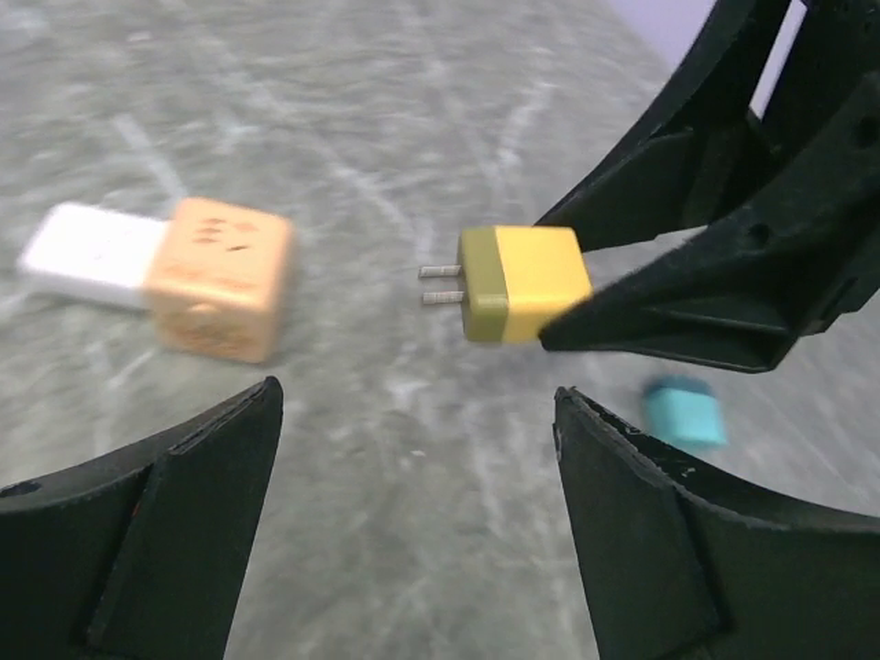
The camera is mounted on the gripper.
Horizontally, relative to the adapter, is the yellow plug left or right in the picture? Answer: right
Would a 10 cm forward shift leave the gripper's fingertips short of the yellow plug? Answer: no
